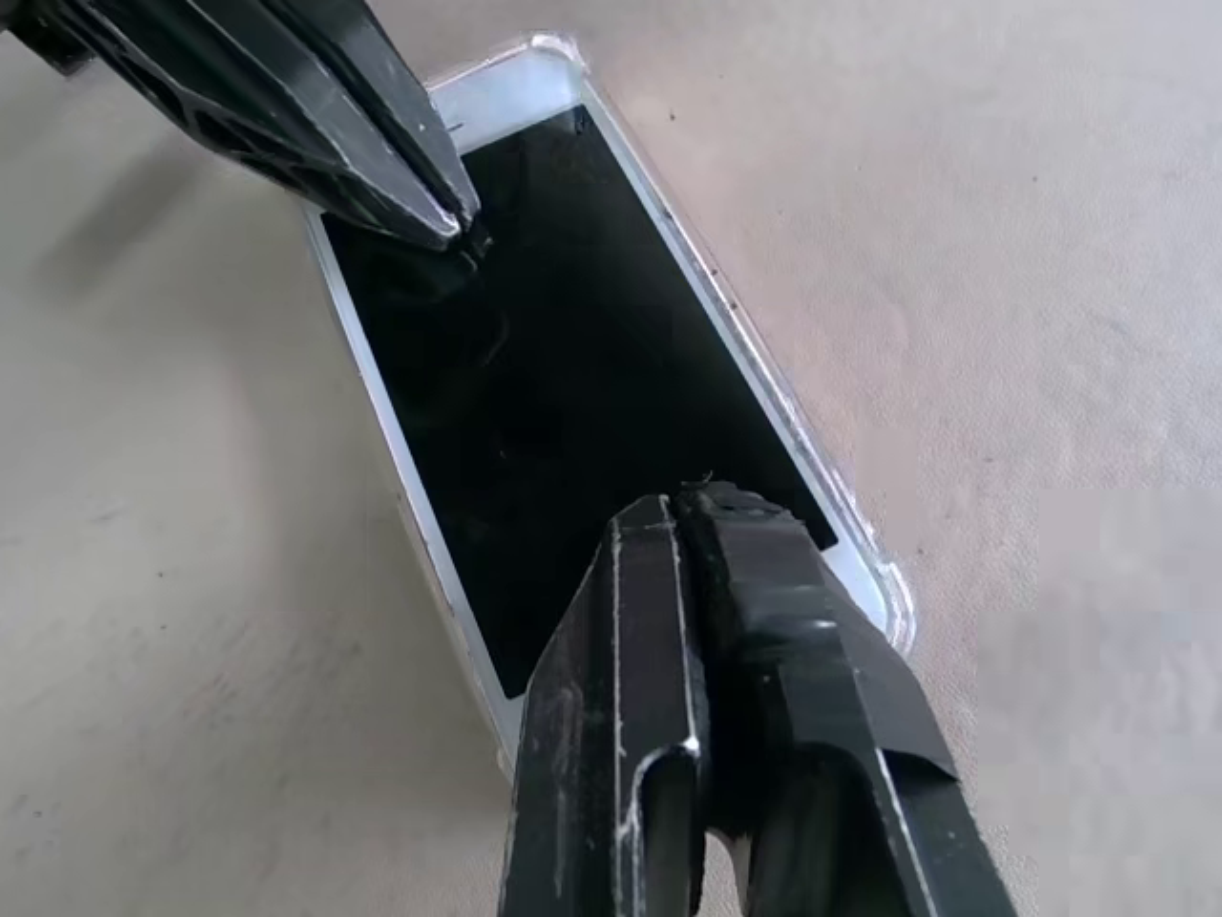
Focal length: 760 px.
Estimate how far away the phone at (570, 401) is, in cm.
11.8
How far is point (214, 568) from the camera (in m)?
0.121
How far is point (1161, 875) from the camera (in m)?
0.091
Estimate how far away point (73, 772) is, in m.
0.116
